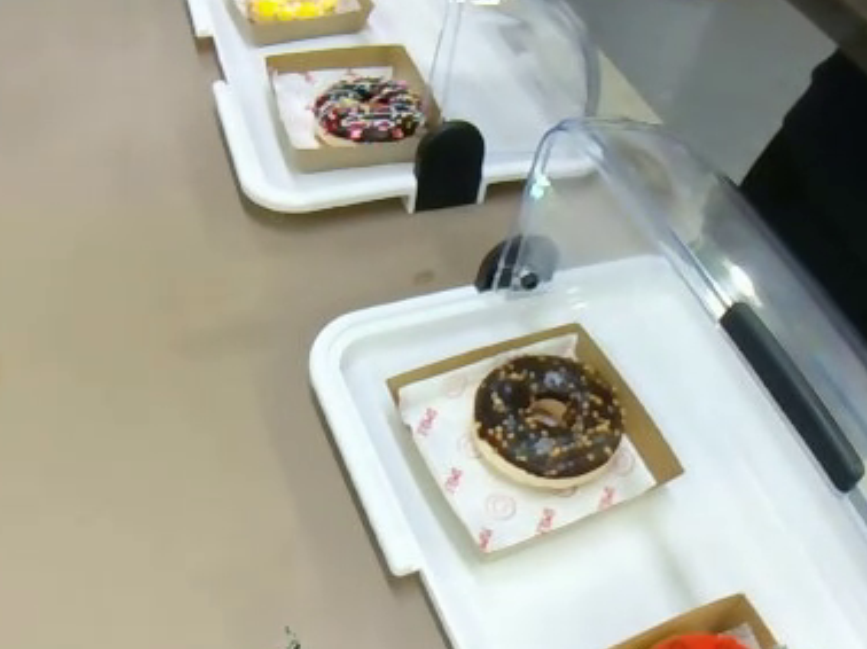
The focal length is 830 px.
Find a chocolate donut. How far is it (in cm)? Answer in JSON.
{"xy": [549, 418], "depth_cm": 50.5}
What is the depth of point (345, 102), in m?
0.625
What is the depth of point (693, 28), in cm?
276.7
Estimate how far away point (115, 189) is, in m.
0.583
